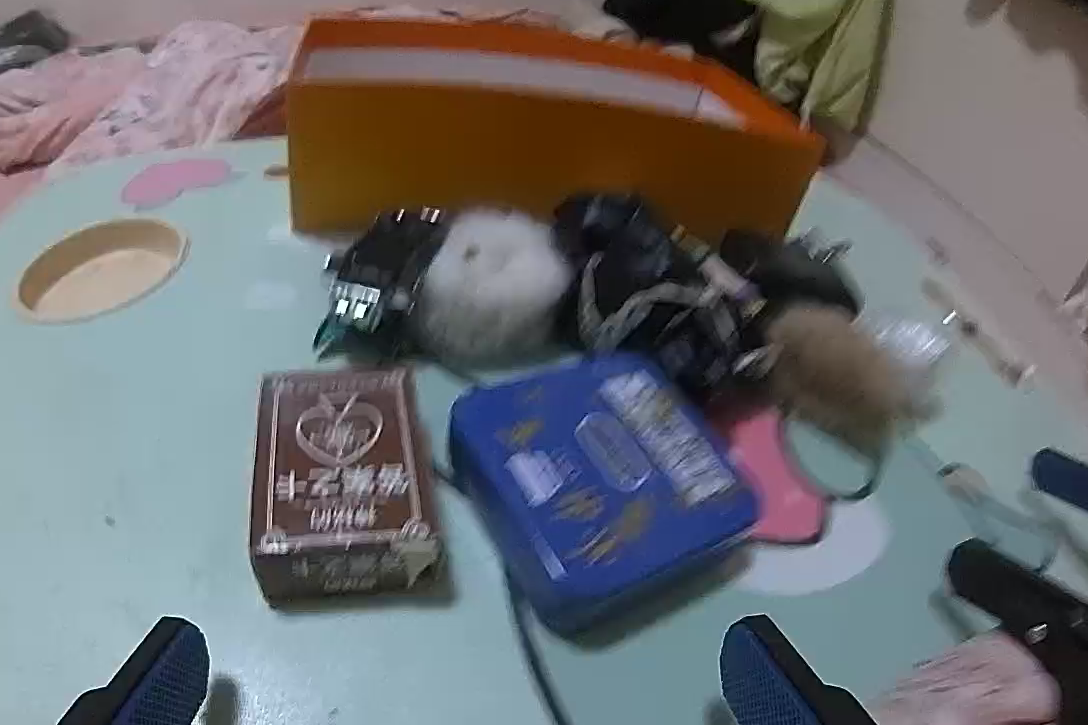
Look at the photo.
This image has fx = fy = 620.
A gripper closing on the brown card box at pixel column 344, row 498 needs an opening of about 4.1 centimeters.
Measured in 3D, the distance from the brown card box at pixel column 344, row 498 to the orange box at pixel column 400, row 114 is 15.5 centimeters.
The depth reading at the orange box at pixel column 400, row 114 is 20.9 centimeters.
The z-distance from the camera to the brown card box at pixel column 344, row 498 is 13.6 centimeters.
